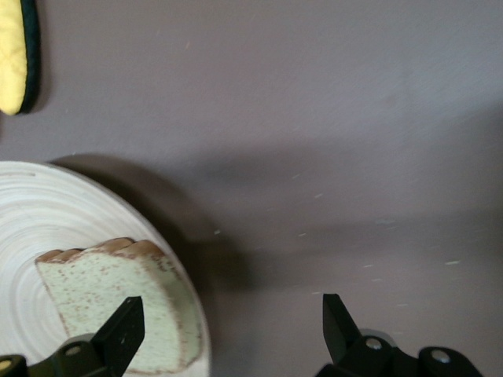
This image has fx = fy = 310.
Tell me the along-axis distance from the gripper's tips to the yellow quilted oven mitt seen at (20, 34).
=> Approx. 10.4 cm.
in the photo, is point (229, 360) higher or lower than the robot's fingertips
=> Lower.
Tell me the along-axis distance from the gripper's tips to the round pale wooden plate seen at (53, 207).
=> Approx. 9.6 cm.
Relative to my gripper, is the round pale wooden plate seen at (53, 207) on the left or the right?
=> Left.
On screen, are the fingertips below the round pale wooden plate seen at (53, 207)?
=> Yes.
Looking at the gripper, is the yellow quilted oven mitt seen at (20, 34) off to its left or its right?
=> Left.
